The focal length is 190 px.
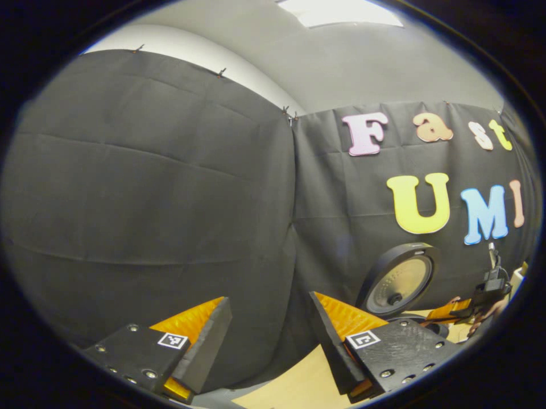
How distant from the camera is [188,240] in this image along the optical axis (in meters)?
0.573

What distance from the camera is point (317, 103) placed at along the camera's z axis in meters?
2.665

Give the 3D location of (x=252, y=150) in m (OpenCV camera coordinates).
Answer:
(-0.107, -0.326, 0.927)

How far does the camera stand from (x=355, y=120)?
40.40 inches

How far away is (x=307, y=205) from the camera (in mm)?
1058

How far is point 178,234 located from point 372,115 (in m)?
1.343

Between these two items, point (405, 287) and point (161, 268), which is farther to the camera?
point (161, 268)

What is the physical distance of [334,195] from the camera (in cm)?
99.9

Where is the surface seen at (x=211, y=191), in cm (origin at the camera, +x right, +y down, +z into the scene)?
(-24.3, -5.8, 68.6)

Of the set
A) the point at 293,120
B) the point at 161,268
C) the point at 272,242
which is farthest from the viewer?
the point at 293,120

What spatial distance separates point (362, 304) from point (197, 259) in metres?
0.557

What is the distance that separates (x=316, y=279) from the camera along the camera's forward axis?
91.0cm

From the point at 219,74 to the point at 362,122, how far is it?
3.214ft

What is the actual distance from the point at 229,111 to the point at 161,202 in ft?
2.143

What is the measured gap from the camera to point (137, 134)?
17.34 inches

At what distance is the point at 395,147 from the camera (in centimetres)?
84.2

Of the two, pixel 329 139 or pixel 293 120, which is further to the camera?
pixel 293 120

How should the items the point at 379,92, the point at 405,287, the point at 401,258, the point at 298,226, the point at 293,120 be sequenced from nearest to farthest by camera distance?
1. the point at 401,258
2. the point at 405,287
3. the point at 298,226
4. the point at 293,120
5. the point at 379,92

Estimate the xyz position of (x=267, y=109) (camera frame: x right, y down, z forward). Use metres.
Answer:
(-0.034, -0.759, 1.123)

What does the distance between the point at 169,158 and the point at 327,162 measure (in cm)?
88.6

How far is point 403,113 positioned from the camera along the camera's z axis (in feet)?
2.710

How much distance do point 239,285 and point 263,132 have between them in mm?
960

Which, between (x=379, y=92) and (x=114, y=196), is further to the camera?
(x=379, y=92)
